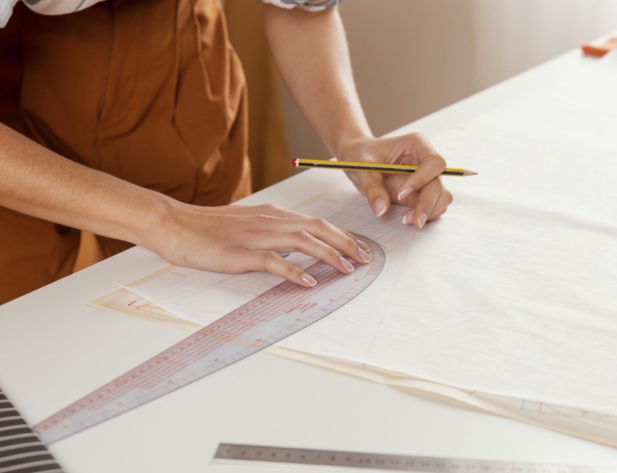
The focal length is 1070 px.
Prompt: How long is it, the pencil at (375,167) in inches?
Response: 6.5

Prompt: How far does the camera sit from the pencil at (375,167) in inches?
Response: 37.2

